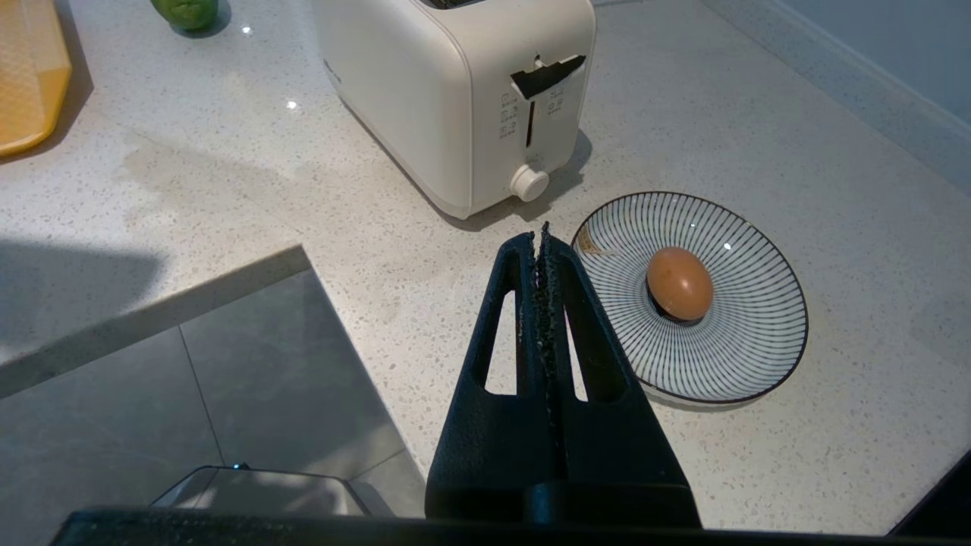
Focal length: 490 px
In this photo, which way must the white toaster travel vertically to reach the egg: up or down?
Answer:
Down
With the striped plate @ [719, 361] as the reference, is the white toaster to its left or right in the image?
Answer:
Left
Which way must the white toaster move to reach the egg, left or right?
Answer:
Right
